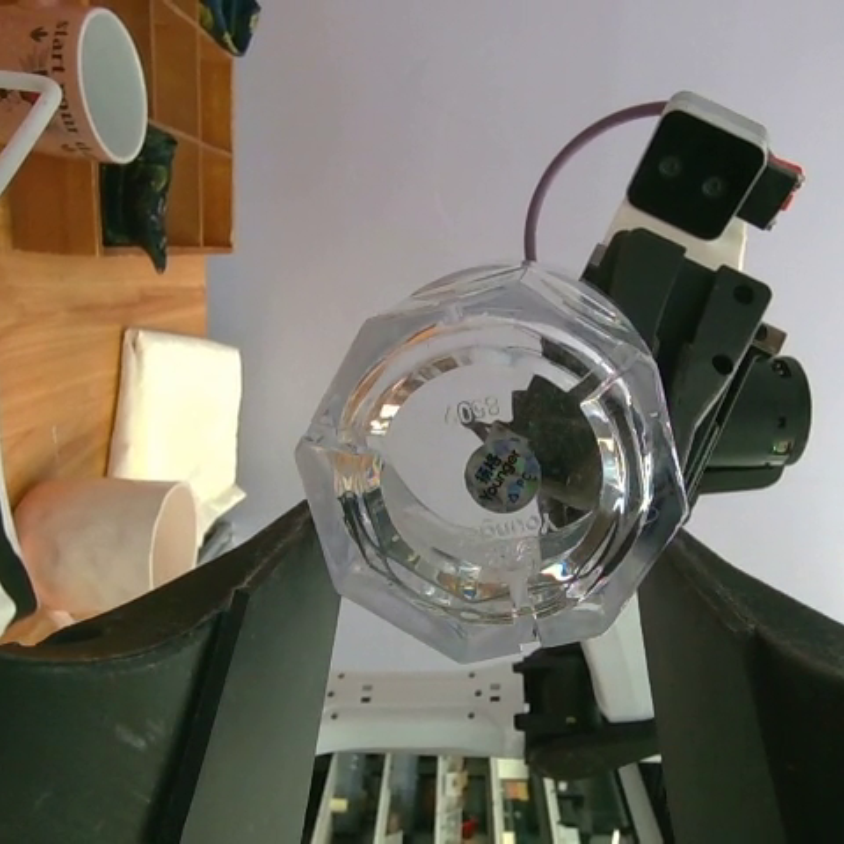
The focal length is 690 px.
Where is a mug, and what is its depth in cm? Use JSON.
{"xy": [104, 540], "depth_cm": 40.8}
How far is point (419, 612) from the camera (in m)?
0.113
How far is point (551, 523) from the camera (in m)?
0.114
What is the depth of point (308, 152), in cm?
75.8
